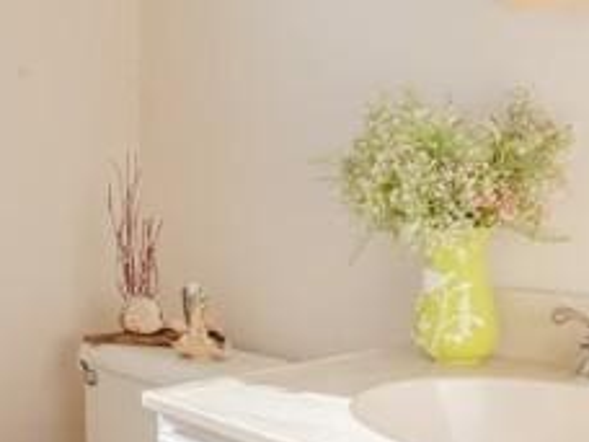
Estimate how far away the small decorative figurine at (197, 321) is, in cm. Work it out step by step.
Endpoints: (198, 285), (198, 361)
Actual span: about 15.5 cm
Apparent span = 361 - 285 = 76 px
Focal length: about 830 px
Distance = focal length * actual span / apparent span = 830 * 15.5 / 76 = 169.3 cm
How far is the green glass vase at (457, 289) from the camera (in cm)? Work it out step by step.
Endpoints: (457, 229), (456, 366)
Actual span: about 20.4 cm
Apparent span = sqrt((457 - 456)^2 + (366 - 229)^2) = 137 px
Distance = focal length * actual span / apparent span = 830 * 20.4 / 137 = 123.6 cm
